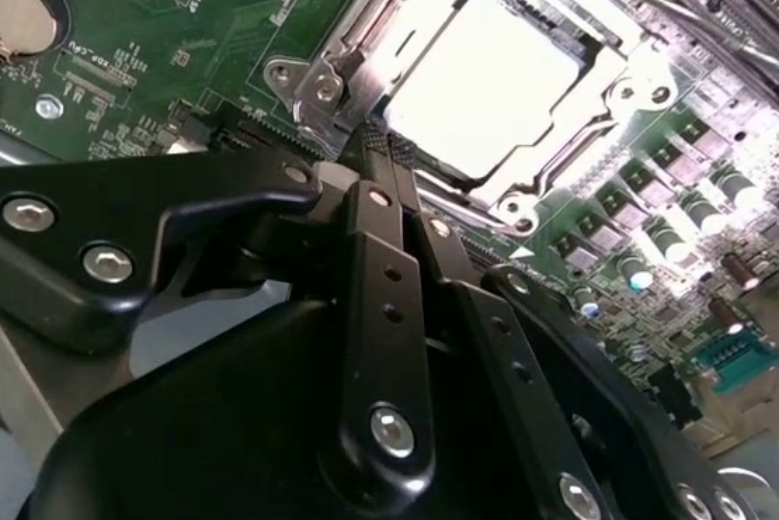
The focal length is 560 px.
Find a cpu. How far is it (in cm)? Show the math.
Pixel: (487, 75)
Edges: (437, 158), (533, 26)
Span in pixels = sqrt((533 - 437)^2 + (158 - 26)^2) = 163 px
Actual span: about 4.3 cm
Depth = focal length * actual span / span in pixels = 560 * 4.3 / 163 = 14.8 cm
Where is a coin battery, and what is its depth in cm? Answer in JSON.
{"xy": [9, 16], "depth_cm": 14.3}
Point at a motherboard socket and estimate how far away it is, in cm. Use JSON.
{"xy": [330, 75], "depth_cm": 15.2}
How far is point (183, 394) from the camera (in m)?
0.064
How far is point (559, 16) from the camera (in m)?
0.144
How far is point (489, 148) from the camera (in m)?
0.161
